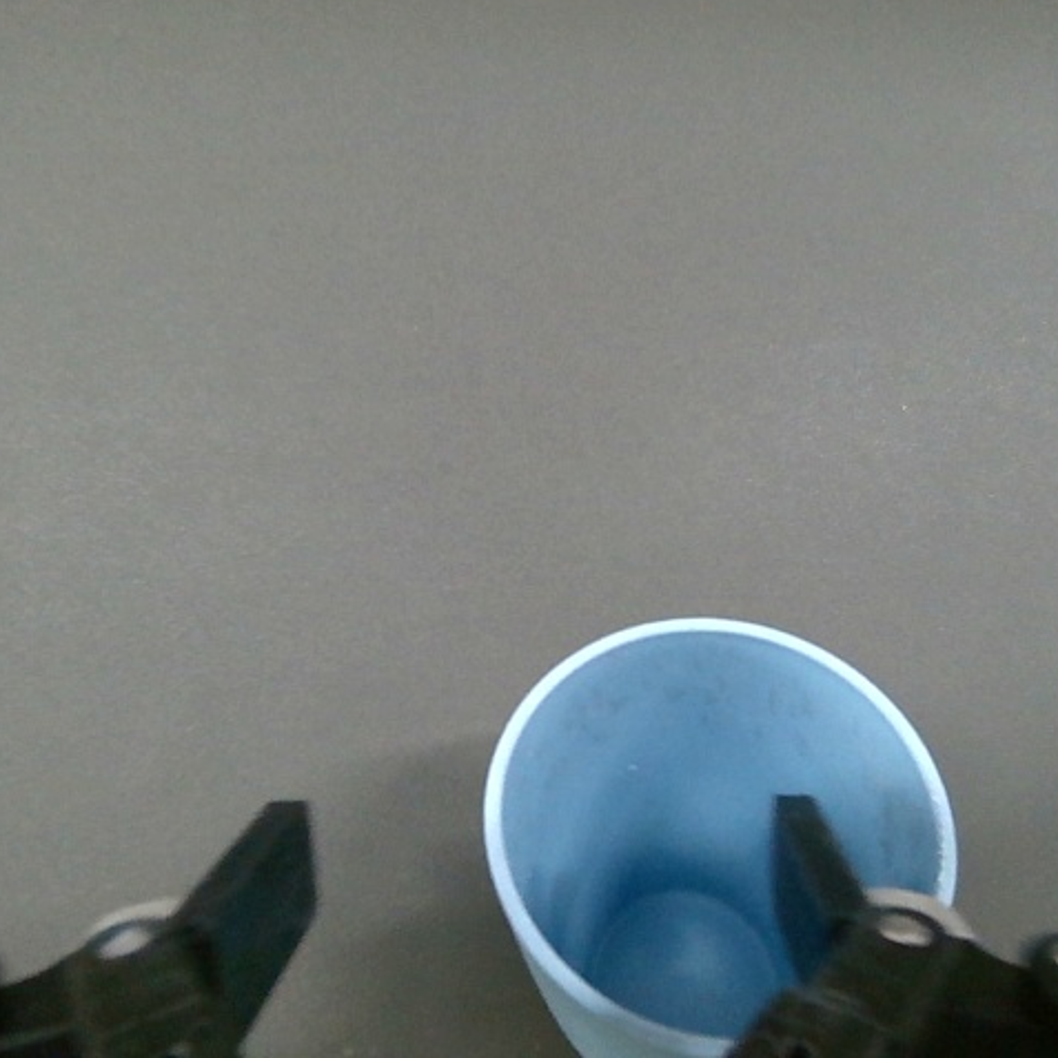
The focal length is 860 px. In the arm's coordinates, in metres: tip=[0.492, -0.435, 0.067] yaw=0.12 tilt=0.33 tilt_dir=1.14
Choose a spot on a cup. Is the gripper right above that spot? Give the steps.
Cup: at (644, 759)
Spot straight below the gripper: (544, 859)
Gap right in the image ~ 0.022 m
Gap up in the image ~ 0.017 m
Image right, in the arm's axes = (cos(yaw), sin(yaw)) = (cos(0.12), sin(0.12)) = (0.993, 0.120)
Image up, in the arm's axes = (-sin(yaw), cos(yaw)) = (-0.120, 0.993)
Move = gap right * image right + gap up * image up = 0.022 * (0.993, 0.120) + 0.017 * (-0.120, 0.993) = (0.020, 0.020) m
Goal = tip + move = (0.492, -0.435) + (0.020, 0.020) = (0.512, -0.415) m
Length of the move = sqrt(0.020**2 + 0.020**2) = 0.028 m
Lined up (within 0.02 m)? 0.028 >= 0.02, so no
